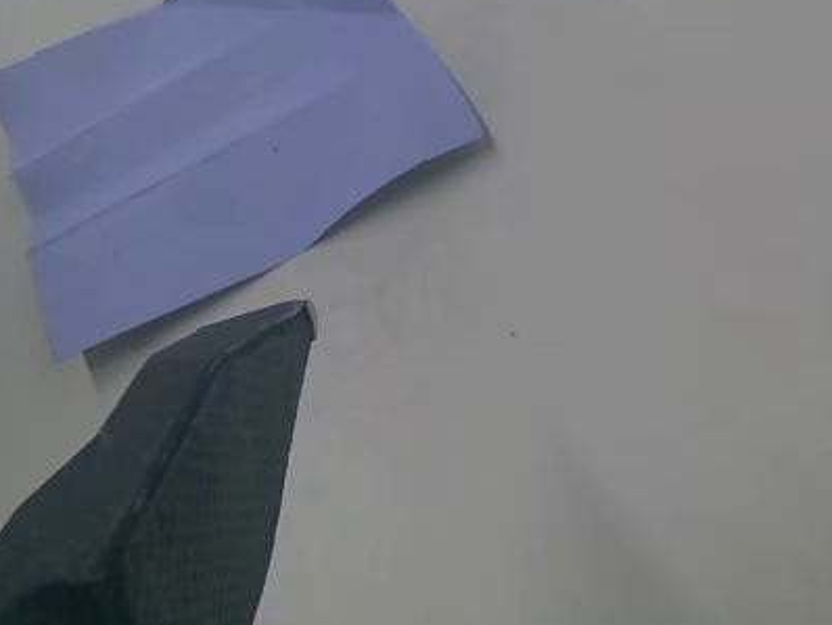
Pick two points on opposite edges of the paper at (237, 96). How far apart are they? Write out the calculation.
Real span ~ 13.7 cm
Endpoints: (34, 227), (388, 0)
Span in the image = sqrt((388 - 34)**2 + (227 - 0)**2) = 421 px
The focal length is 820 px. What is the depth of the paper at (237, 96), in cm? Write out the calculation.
Depth = focal length * real span / span in the image = 820 * 13.7 / 421 = 26.7 cm
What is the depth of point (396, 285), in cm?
23.1
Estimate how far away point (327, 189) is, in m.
0.246
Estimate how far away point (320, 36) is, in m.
0.281
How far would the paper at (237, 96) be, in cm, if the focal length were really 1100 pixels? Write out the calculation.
Depth = focal length * real span / span in the image = 1100 * 13.7 / 421 = 35.8 cm
